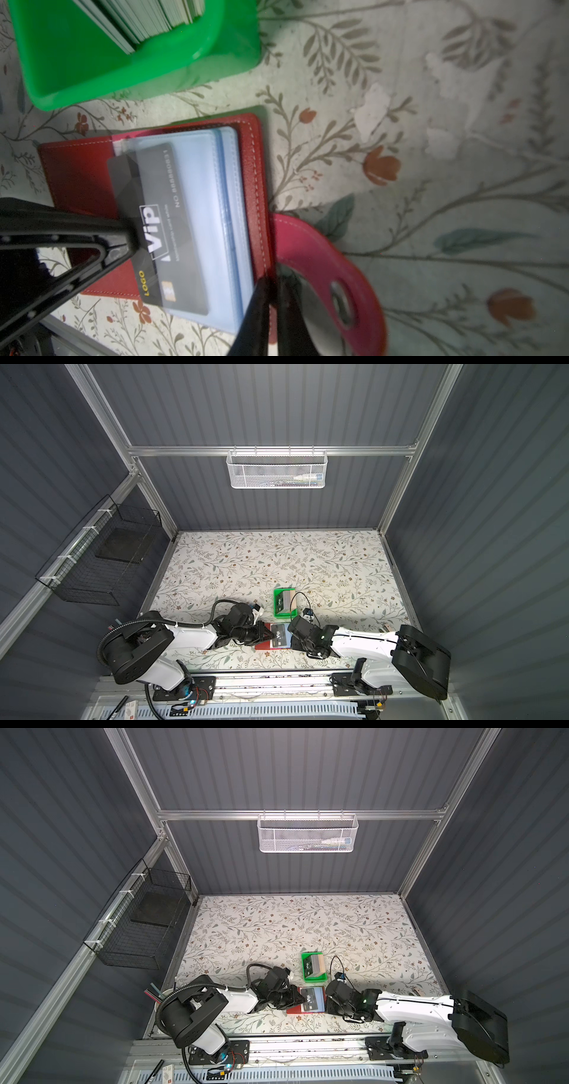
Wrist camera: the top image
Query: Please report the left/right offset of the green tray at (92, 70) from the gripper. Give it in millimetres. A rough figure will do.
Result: 85 millimeters to the left
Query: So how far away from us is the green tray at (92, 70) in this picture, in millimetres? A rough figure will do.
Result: 94 millimeters
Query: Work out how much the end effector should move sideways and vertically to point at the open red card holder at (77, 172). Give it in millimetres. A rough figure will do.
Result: 130 millimeters to the left / 29 millimeters up
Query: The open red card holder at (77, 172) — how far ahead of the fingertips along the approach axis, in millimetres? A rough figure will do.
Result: 59 millimeters
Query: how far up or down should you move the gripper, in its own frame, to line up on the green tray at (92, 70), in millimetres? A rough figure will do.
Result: 86 millimeters up
